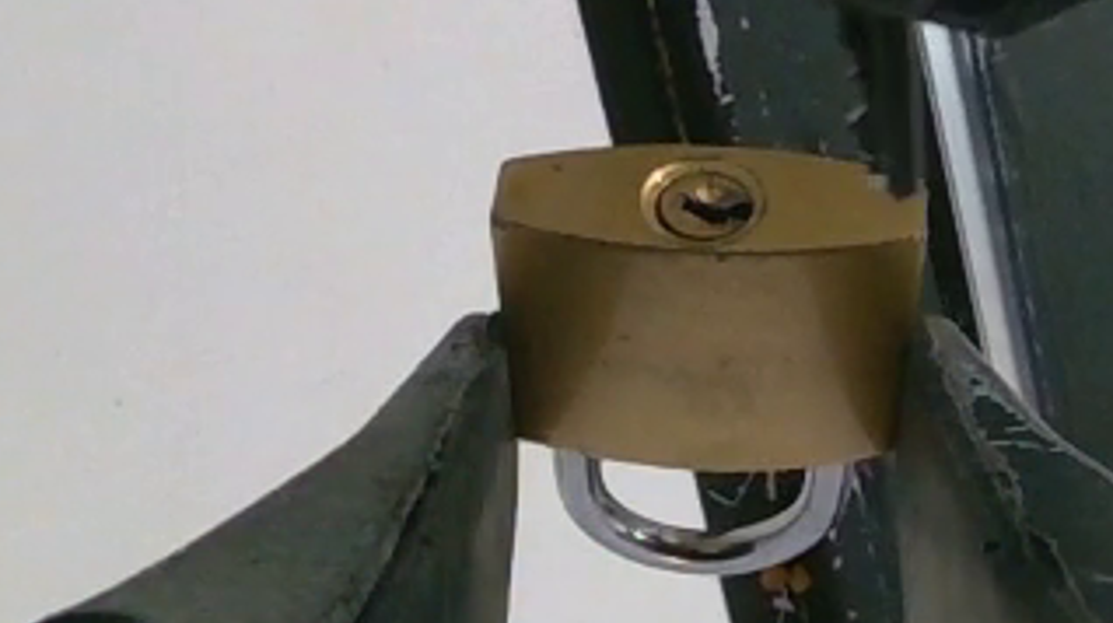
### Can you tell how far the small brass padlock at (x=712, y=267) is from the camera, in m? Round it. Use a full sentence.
The small brass padlock at (x=712, y=267) appears at a camera distance of 0.12m.

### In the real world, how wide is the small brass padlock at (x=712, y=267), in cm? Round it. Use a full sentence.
The width of the small brass padlock at (x=712, y=267) is 4cm.

